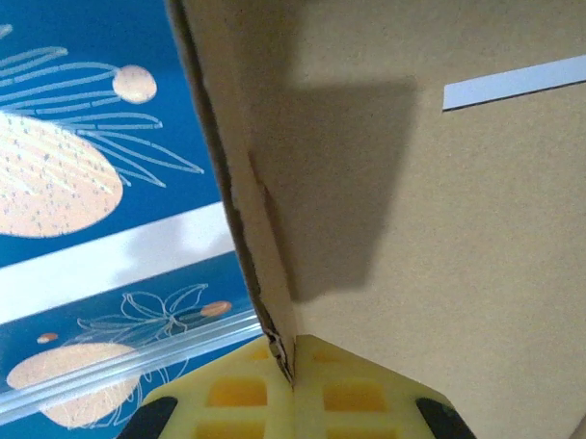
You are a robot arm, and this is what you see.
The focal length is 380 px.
Prompt: Determine the distance from the spot at (100,426) to the spot at (98,192). Answer in centimeters.
Response: roughly 55cm

Prompt: The spot at (69,360) — depth? Answer in centimeters.
Response: roughly 71cm

Prompt: Tell me which of the spot at (98,192) and the spot at (47,406) is more distant from the lens.
Response: the spot at (47,406)

